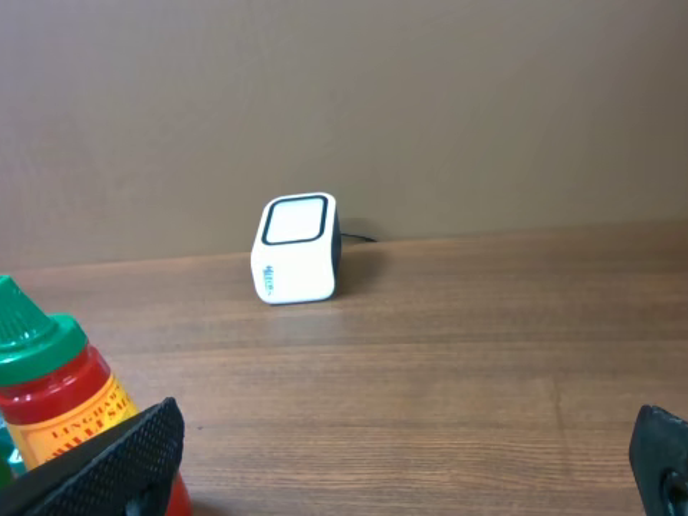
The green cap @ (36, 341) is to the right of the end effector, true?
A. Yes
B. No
B
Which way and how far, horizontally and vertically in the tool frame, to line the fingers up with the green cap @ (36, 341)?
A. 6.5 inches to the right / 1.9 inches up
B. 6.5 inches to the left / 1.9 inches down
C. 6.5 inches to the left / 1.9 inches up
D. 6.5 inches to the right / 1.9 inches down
B
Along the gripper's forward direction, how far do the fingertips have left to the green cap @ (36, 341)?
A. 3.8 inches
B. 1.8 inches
A
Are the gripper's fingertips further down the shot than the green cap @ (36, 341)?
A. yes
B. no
A
